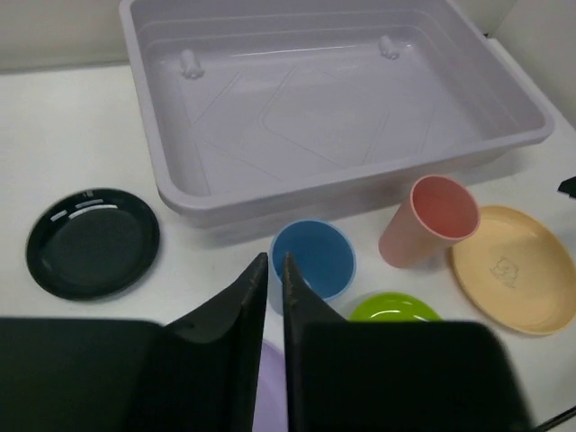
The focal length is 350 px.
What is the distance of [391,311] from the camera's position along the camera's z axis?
46.2cm

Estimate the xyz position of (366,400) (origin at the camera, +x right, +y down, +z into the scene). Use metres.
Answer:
(0.007, 0.015, 0.030)

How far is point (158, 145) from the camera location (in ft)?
1.292

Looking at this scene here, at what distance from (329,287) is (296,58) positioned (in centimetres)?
47.2

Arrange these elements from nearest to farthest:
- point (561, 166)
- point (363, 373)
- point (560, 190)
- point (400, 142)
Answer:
point (363, 373), point (560, 190), point (400, 142), point (561, 166)

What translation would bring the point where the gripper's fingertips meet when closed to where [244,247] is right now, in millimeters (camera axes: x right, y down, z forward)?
(-53, 21, 327)

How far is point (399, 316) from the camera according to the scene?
1.518ft

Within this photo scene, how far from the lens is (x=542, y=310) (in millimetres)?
504

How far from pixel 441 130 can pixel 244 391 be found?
0.666m

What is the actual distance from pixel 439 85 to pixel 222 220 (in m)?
0.529

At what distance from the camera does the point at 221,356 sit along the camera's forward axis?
5.2cm

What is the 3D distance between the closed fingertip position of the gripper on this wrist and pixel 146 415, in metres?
0.115

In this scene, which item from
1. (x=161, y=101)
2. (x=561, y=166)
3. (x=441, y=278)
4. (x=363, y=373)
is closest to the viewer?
(x=363, y=373)

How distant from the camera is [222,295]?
0.098 m

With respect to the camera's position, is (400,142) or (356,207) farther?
(400,142)

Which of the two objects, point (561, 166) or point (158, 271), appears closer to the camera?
point (158, 271)

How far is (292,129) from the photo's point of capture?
1.918 ft

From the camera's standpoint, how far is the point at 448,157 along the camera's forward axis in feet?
1.521

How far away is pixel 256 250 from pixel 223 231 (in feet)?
0.172

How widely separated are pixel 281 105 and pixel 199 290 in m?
0.343

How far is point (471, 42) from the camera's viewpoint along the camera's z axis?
639 millimetres

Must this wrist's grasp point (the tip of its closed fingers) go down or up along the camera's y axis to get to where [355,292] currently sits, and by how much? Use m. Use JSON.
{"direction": "down", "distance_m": 0.081}

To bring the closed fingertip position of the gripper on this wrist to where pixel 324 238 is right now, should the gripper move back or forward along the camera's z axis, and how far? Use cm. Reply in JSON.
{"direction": "forward", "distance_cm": 23.4}

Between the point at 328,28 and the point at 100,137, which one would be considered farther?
the point at 328,28

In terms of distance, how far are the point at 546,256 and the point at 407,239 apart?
0.286 meters

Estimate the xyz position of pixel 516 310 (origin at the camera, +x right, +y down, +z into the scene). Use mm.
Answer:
(324, 129, 497)

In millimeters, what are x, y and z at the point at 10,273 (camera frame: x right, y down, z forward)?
(-327, 63, 411)
